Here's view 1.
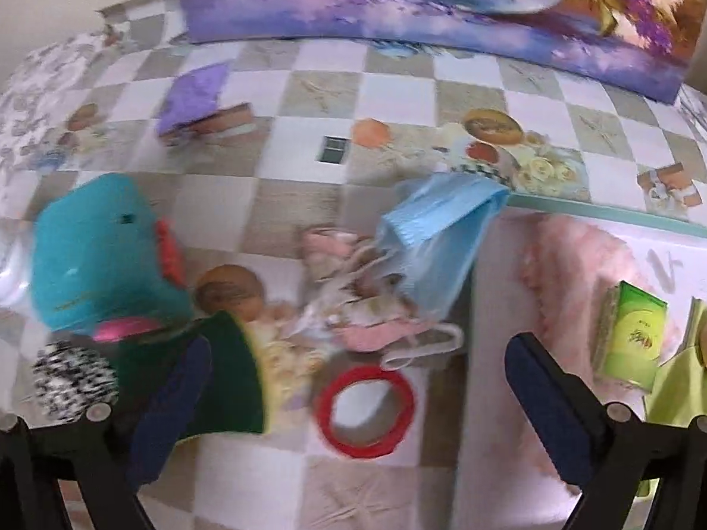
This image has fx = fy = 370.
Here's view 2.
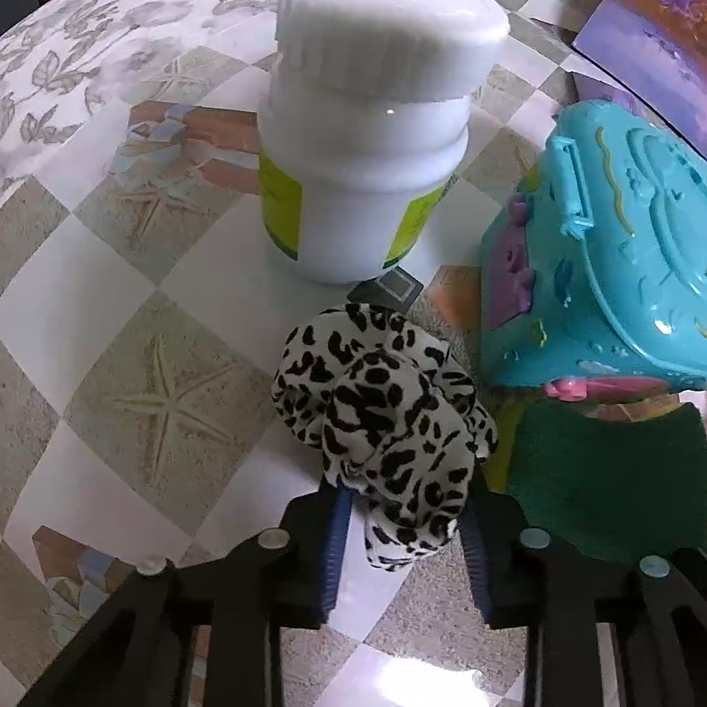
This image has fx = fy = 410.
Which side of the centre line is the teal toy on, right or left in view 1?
Left
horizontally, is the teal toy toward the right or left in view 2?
Right
